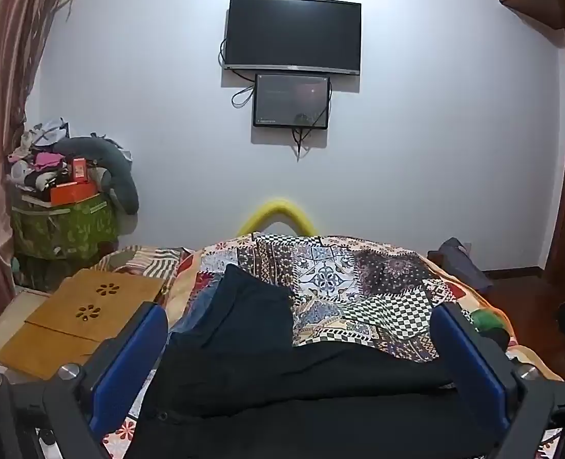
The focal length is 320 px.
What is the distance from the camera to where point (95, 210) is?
1.472 metres

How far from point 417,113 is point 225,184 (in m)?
1.183

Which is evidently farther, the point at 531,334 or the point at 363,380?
the point at 531,334

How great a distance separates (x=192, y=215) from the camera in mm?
1788

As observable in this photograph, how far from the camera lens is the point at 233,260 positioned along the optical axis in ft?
3.103

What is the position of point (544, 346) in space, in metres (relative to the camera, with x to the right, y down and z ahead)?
(1.420, 0.672, 1.185)

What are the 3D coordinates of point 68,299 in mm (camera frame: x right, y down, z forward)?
(-625, 211, 746)

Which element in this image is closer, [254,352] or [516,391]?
[516,391]

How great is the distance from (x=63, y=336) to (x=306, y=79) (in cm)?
152.2

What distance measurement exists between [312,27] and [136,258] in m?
1.405

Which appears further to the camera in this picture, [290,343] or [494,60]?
[494,60]

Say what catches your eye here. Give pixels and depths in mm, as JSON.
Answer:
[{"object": "TV", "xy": [292, 34], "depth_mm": 1421}, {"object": "wooden lap desk", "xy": [87, 321], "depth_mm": 680}, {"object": "patchwork quilt", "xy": [349, 290], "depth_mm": 893}, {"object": "dark blue garment", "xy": [246, 311], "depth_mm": 719}]

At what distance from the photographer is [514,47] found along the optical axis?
1.431m

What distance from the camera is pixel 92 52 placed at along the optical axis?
57.26 inches

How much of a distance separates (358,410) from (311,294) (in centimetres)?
52.1

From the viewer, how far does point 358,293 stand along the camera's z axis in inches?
34.72

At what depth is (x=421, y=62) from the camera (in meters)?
1.511

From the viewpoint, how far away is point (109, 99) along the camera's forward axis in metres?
1.555
